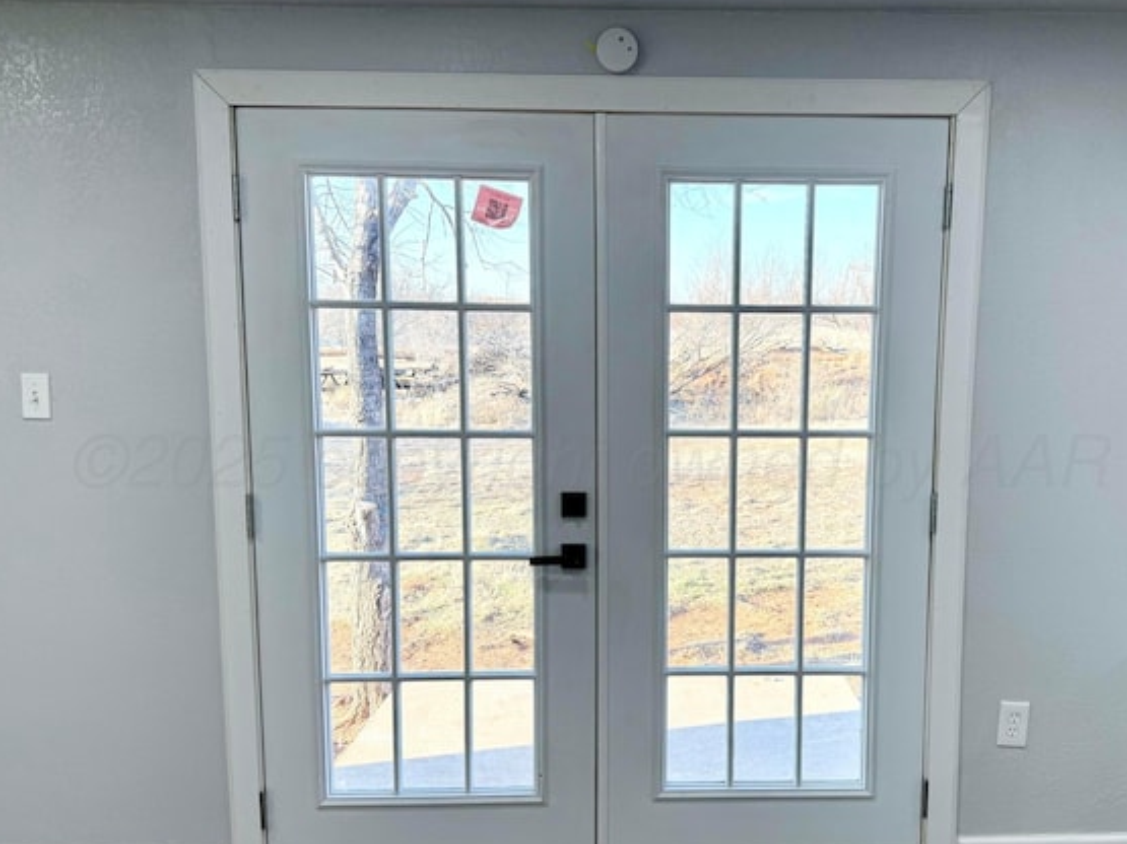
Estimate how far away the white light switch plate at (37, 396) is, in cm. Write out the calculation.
Opposite edges: (34, 372), (36, 420)
True size ≈ 12.3 cm
Apparent size = √((36 − 34)² + (420 − 372)²) = 48 px
Focal length ≈ 750 px
Depth = focal length × true size / apparent size = 750 × 12.3 / 48 = 192.2 cm
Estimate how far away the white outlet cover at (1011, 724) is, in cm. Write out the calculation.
Opposite edges: (1015, 700), (1011, 748)
True size ≈ 12.9 cm
Apparent size = √((1015 − 1011)² + (748 − 700)²) = 48 px
Depth = focal length × true size / apparent size = 750 × 12.9 / 48 = 201.6 cm
